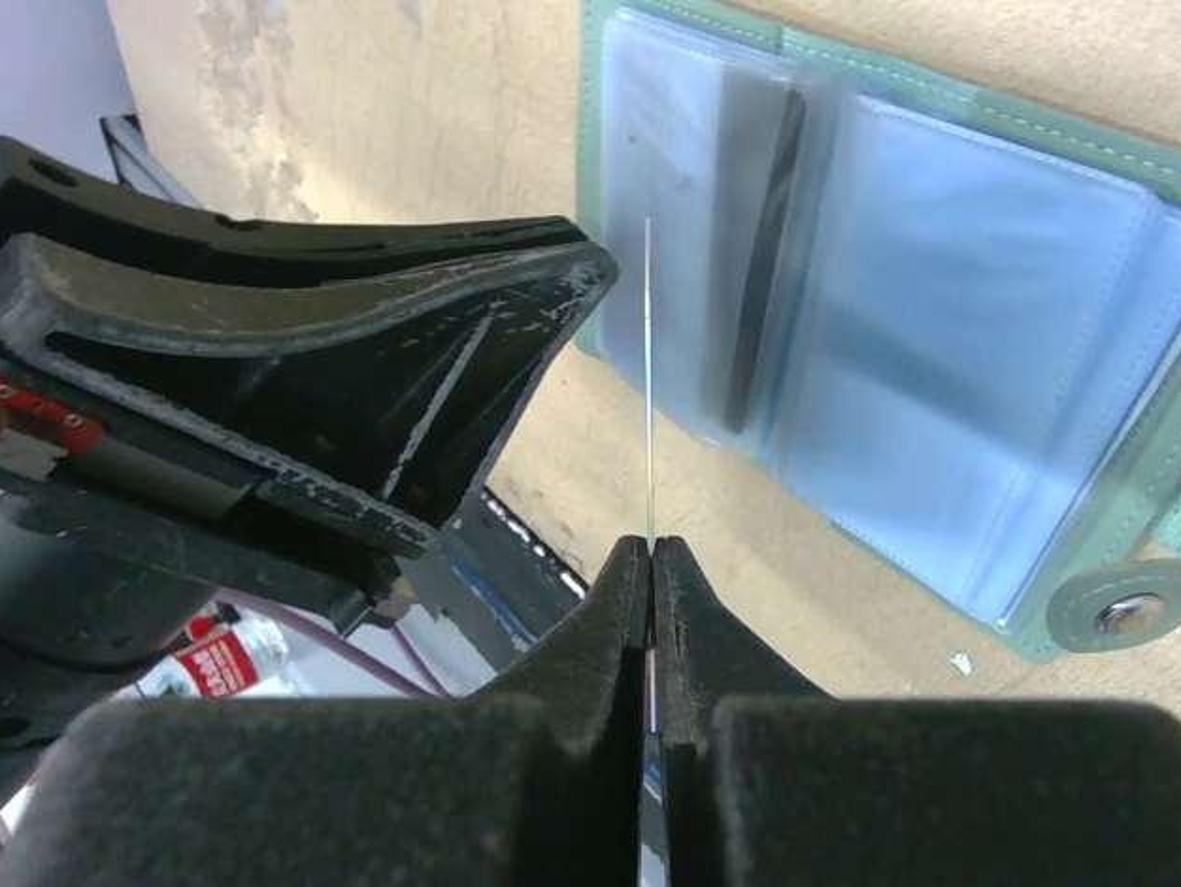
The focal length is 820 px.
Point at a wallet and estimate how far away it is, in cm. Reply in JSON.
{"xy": [981, 291], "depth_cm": 14.7}
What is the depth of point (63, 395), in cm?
12.3
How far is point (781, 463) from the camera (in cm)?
20.2
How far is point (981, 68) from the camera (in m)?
0.141
